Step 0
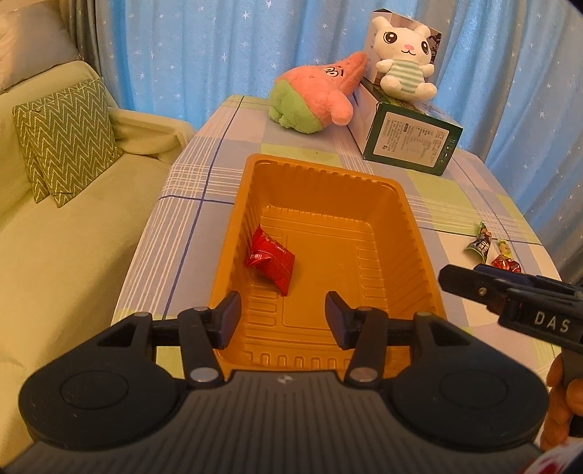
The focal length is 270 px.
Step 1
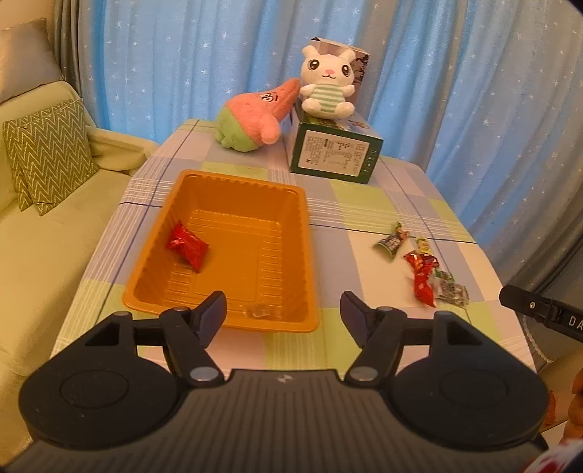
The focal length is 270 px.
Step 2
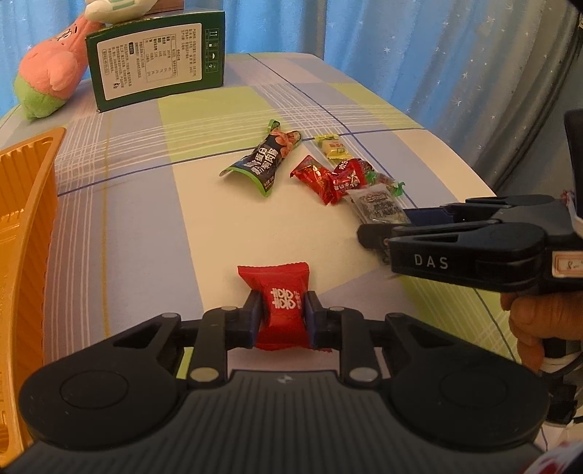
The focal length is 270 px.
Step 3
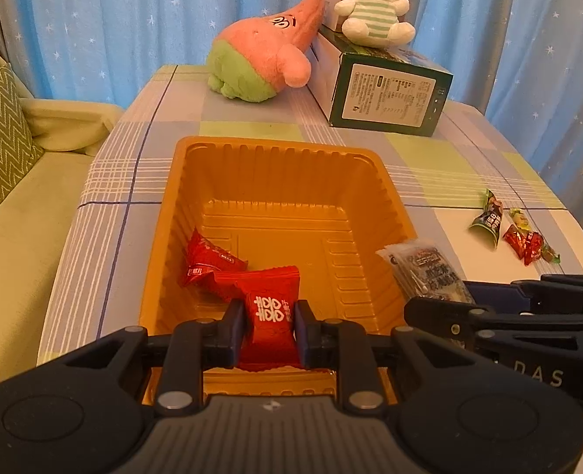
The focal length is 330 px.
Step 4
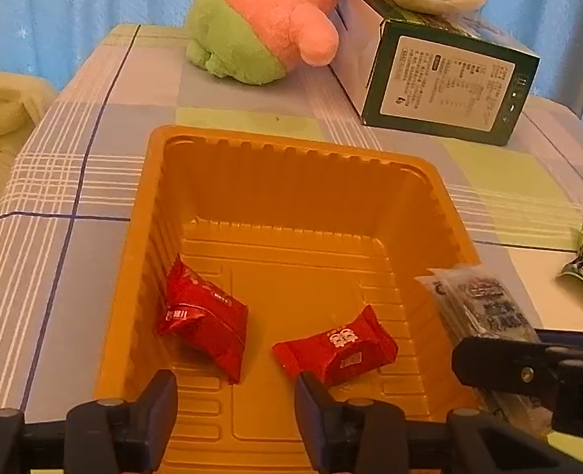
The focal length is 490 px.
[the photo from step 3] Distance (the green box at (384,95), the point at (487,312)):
42.8 cm.
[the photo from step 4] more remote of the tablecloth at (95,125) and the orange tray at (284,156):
The tablecloth.
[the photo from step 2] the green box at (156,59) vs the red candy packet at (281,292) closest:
The red candy packet.
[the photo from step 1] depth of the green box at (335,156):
60.4 cm.
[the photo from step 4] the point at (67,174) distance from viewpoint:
37.0 cm.
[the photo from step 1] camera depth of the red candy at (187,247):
35.7 cm.
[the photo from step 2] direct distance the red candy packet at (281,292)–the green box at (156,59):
36.1 cm.
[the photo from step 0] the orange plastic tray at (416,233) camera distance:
29.3 cm.
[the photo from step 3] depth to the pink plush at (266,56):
44.6 cm.
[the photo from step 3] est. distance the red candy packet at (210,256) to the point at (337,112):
34.0 cm.
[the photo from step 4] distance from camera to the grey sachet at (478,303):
19.3 cm.
